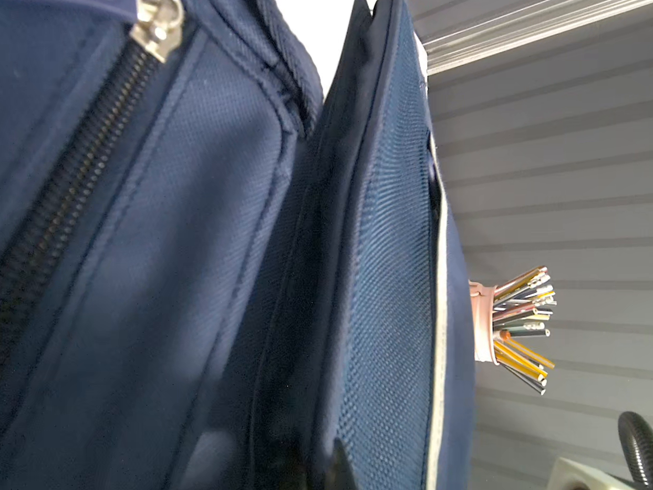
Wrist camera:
Prompt: Camera-to-pixel (586, 200) range? Answer in millimeters. Tell me briefly.
Response: I'd estimate 547 mm.

Prompt: How far does pixel (101, 250) lie from the point of view of this shot? Answer in millimeters. Tell me briefly.
Response: Depth: 66 mm.

Prompt: Looking from the camera, how much further away is pixel (613, 162) than pixel (242, 206)? Answer in millimeters. Tell me briefly.
Response: About 445 mm.

Prompt: What's the length of the vector from pixel (573, 435) to pixel (242, 206)? Answer in millimeters. Tell me briefly.
Response: approx 645 mm

Prompt: Which sits closer to the camera, pixel (573, 435) or pixel (164, 200), in this frame? Tell me briefly.
Response: Pixel (164, 200), by the look of it.

Prompt: What's the 3D distance pixel (164, 200) to pixel (489, 46)? Answer in millimeters. Tell me briefly.
Response: Approximately 714 mm.

Prompt: Work out how far pixel (489, 46) is from the camera's viewpoint. Answer in millimeters. Tell me briefly.
Response: It's 635 mm away.

